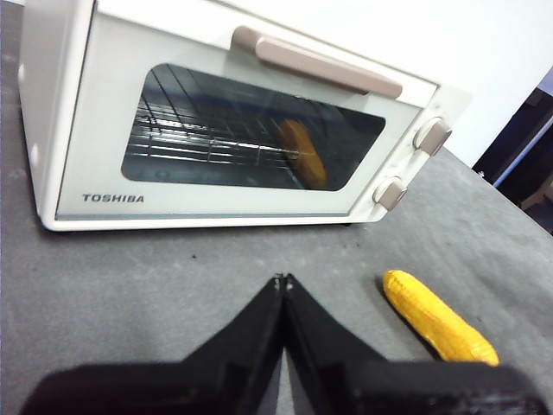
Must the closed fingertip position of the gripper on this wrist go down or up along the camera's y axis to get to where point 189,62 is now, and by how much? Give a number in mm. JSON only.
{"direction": "up", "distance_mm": 116}

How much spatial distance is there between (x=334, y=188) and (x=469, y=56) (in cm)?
101.8

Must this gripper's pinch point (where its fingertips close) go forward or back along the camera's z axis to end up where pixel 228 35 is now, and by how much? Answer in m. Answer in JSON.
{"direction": "forward", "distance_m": 0.107}

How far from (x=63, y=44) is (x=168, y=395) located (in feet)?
0.718

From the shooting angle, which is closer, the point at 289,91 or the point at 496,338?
the point at 289,91

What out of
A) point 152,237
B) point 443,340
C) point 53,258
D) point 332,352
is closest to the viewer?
point 332,352

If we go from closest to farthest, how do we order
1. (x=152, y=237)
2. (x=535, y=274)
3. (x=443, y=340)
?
(x=152, y=237) → (x=443, y=340) → (x=535, y=274)

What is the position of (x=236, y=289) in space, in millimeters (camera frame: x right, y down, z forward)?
(-40, 70, 337)

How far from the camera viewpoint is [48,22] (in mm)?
245

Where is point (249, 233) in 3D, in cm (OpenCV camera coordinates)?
(-3.5, 2.6, 40.5)

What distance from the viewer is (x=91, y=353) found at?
9.58 inches

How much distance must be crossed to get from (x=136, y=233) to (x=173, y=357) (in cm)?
11.8

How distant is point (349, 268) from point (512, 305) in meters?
0.271

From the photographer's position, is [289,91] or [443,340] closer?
[289,91]

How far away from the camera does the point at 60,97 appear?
0.219 metres

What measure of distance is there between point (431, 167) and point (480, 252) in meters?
0.302

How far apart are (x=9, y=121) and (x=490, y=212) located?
0.818 metres

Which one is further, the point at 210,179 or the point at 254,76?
the point at 210,179

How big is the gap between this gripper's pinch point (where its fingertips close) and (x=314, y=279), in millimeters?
272

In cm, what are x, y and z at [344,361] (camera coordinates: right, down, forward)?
(1.2, 3.0, 7.7)

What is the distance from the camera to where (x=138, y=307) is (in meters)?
0.282

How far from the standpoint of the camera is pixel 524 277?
2.061ft

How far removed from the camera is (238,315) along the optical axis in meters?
0.100

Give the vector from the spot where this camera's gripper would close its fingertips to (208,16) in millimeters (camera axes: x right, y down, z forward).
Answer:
(-42, -136, 95)

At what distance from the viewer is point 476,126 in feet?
5.064

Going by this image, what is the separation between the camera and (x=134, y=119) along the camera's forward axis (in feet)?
0.804

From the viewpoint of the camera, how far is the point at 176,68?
0.234 m
